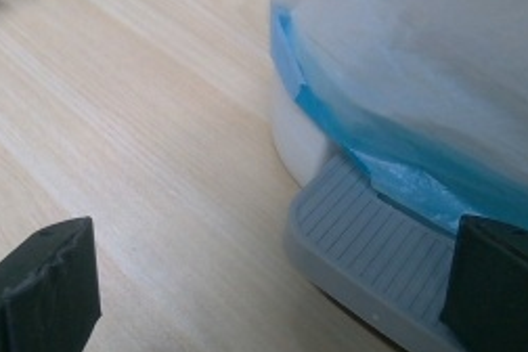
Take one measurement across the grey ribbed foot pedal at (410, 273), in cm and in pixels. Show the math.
Physical span ≈ 2.6 cm
Edge pixels: (371, 326), (440, 233)
Span in the image = sqrt((440 - 371)^2 + (326 - 233)^2) = 116 px
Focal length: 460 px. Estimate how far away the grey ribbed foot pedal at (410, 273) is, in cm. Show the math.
Distance = focal length * physical span / span in the image = 460 * 2.6 / 116 = 10.3 cm
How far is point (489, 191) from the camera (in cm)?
10.4
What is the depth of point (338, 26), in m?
0.103
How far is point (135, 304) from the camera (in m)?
0.132
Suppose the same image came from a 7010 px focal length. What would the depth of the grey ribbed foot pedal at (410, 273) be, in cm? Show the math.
Distance = focal length * physical span / span in the image = 7010 * 2.6 / 116 = 157.1 cm
